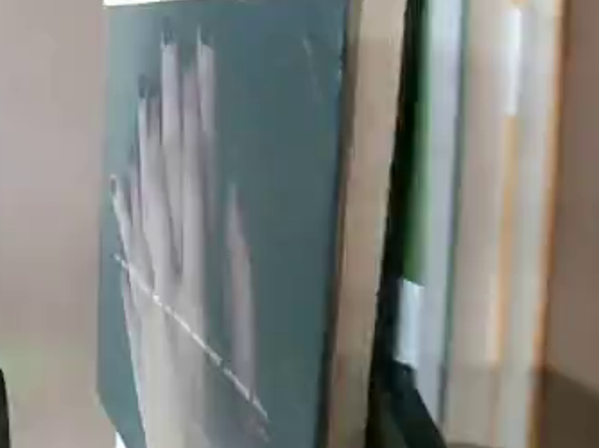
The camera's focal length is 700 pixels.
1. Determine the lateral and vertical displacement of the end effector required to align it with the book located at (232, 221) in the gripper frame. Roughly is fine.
right by 1 centimetre, up by 3 centimetres
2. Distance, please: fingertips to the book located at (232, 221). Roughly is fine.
4 centimetres
